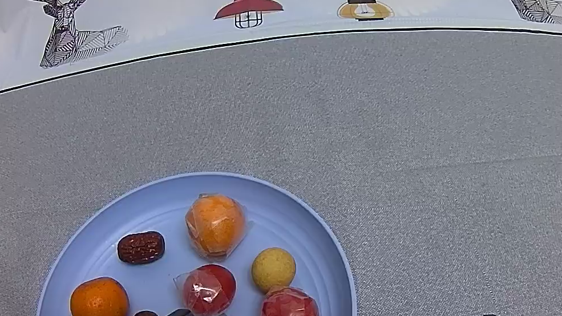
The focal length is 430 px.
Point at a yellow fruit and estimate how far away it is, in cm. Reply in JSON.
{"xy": [272, 267], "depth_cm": 24.3}
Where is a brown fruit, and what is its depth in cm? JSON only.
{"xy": [139, 246], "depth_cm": 25.5}
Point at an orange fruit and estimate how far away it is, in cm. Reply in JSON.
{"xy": [101, 300], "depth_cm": 21.7}
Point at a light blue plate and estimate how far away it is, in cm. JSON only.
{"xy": [282, 221], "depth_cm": 27.2}
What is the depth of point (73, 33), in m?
0.436
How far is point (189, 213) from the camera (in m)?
0.257
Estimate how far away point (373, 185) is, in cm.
30.7
